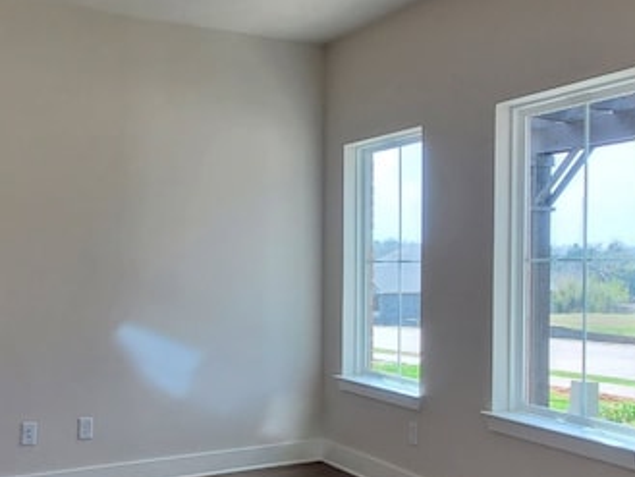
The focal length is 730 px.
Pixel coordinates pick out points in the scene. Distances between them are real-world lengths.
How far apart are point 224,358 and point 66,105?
1.71 meters

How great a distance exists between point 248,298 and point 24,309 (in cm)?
132

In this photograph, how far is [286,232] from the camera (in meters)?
4.62

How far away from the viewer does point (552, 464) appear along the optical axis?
3.13 meters

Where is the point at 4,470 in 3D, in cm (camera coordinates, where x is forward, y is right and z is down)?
(368, -163, 121)

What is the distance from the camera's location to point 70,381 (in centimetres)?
387

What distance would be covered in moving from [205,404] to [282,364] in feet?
1.87

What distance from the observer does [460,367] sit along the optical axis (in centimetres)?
363

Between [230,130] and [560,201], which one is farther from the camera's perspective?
[230,130]

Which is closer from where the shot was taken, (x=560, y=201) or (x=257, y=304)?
(x=560, y=201)

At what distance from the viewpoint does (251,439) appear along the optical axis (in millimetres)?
4457

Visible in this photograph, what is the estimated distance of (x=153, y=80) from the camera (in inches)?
164

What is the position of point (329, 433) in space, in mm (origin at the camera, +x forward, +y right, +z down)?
(4673, 68, 1246)

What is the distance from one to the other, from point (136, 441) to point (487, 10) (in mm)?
2904

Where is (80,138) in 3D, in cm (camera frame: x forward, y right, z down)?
(393, -130, -55)

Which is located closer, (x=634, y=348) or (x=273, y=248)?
(x=634, y=348)

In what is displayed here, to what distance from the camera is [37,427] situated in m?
3.77

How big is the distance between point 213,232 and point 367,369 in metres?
1.27

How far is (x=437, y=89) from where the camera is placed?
3824mm

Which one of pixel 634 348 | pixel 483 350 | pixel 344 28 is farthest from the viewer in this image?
pixel 344 28

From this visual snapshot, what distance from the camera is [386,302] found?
4.38 meters

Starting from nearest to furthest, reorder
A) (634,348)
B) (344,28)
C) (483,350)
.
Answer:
(634,348)
(483,350)
(344,28)

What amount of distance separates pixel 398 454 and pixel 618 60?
229cm
